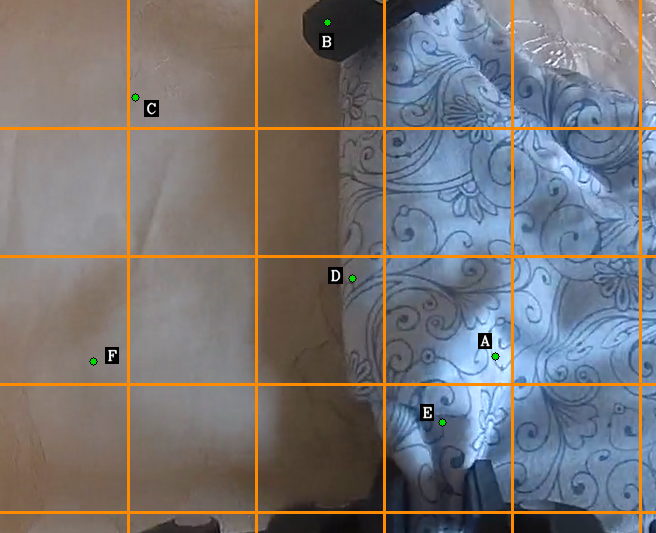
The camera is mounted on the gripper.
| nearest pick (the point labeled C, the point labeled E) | The point labeled E |
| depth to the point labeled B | 0.15 metres |
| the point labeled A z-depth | 0.14 metres |
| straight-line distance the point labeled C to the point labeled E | 0.13 metres |
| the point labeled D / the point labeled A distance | 0.04 metres |
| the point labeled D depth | 0.15 metres |
